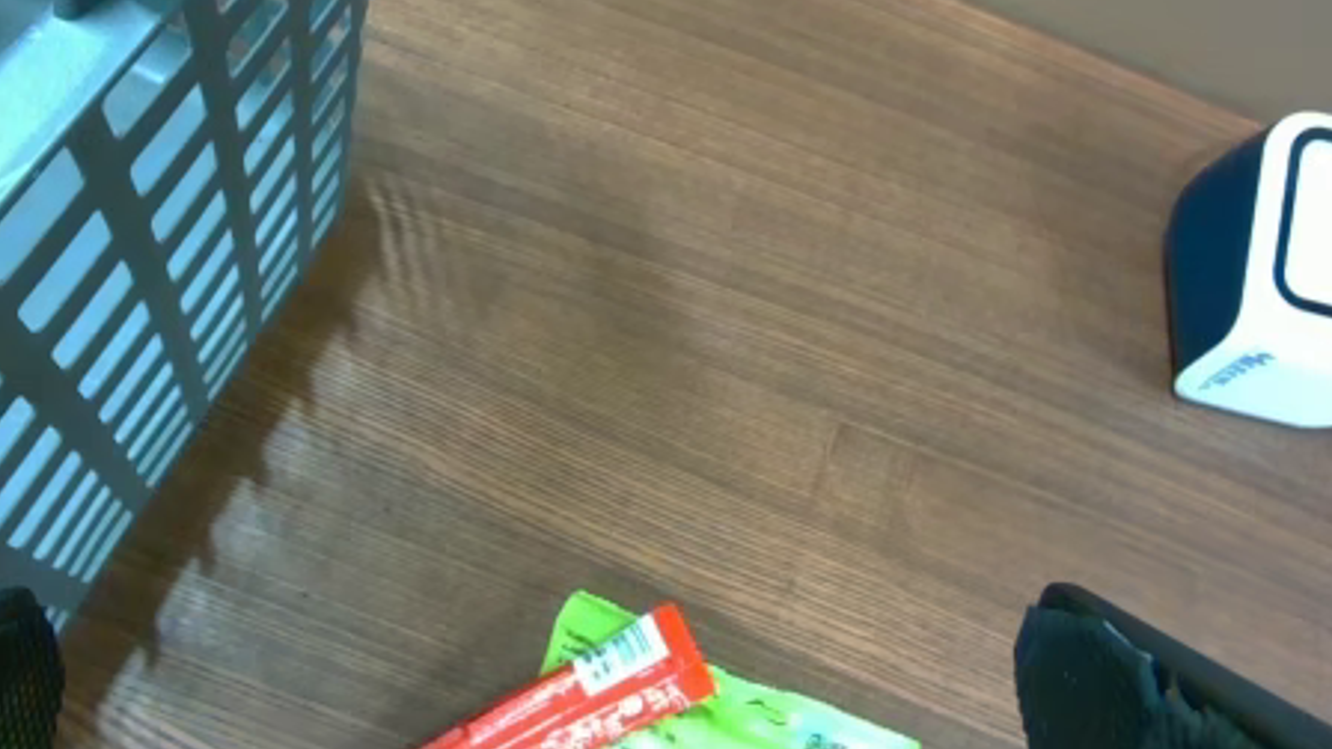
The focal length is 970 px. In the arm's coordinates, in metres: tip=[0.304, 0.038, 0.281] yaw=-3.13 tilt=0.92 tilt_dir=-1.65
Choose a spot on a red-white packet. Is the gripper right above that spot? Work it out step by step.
Red-white packet: at (637, 679)
Where the gripper would land: (439, 737)
Gap right in the picture ≈ 0.067 m
Gap up in the picture ≈ 0.019 m
Picture right, in the arm's axes = (cos(yaw), sin(yaw)) = (cos(-3.13), sin(-3.13)) = (-1.000, -0.012)
Picture up, in the arm's axes = (-sin(yaw), cos(yaw)) = (0.012, -1.000)
Move = gap right × picture right + gap up × picture up = 0.067 × (-1.000, -0.012) + 0.019 × (0.012, -1.000) = (-0.067, -0.020) m
Target = tip + move = (0.304, 0.038) + (-0.067, -0.020) = (0.237, 0.018) m
Length of the move = √((-0.067)² + (-0.020)²) = 0.070 m
Lined up (within 0.02 m)? 0.070 ≥ 0.02, so no
